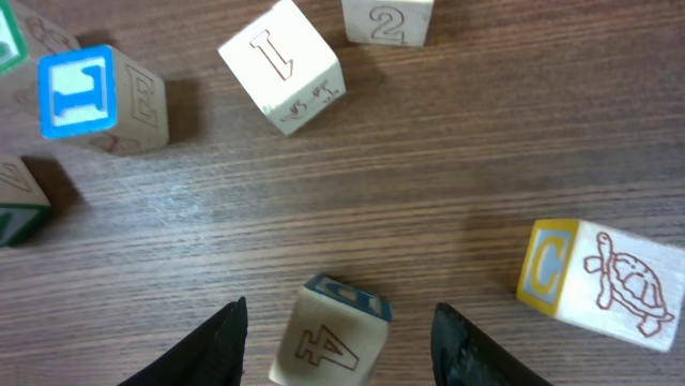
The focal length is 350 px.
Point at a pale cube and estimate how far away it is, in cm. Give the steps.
Position in the image: (280, 65)
Edge pixels: (252, 22), (320, 112)
Apparent size = sqrt((320 - 252)^2 + (112 - 22)^2) = 113 px
Real size ≈ 4.0 cm
Depth = focal length * real size / apparent size = 350 * 4.0 / 113 = 12.4 cm
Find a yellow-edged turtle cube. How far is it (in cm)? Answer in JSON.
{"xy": [599, 281], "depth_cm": 9.6}
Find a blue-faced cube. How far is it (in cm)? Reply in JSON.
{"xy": [102, 99], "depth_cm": 12.1}
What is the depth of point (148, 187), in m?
0.15
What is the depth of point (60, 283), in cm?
14.9
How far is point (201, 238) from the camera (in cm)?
14.3
